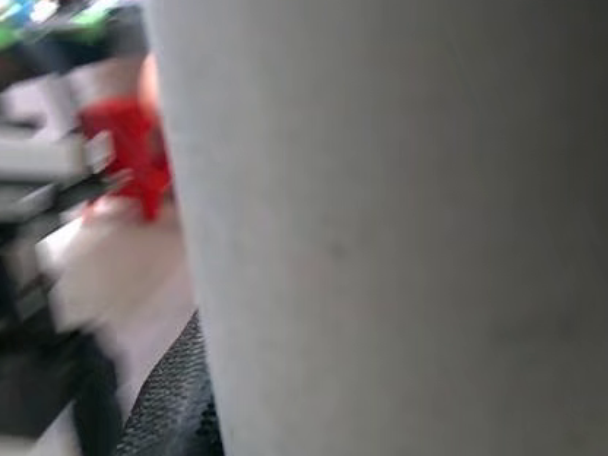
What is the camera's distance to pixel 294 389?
5.7 centimetres

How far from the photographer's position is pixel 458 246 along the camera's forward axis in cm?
4.6

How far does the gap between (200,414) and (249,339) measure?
1.2 cm

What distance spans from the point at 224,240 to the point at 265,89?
16 mm

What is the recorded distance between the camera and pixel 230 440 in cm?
6.5

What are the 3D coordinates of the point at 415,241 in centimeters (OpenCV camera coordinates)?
(0.9, 0.1, 4.7)

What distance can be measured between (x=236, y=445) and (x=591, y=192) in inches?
1.71

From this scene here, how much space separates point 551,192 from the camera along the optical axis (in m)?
0.04

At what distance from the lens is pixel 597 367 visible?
51 mm

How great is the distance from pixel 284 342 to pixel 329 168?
0.02 metres

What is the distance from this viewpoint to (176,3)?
0.05 m

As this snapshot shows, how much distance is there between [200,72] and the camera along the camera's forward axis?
50 millimetres

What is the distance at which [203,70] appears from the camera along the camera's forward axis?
50mm

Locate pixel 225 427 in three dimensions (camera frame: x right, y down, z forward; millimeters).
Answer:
(-8, 21, 65)

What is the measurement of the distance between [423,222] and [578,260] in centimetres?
1.3

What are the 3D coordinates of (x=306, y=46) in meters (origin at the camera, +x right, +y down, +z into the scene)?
(0.000, -0.014, 0.044)

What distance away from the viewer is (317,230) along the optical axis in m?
0.05
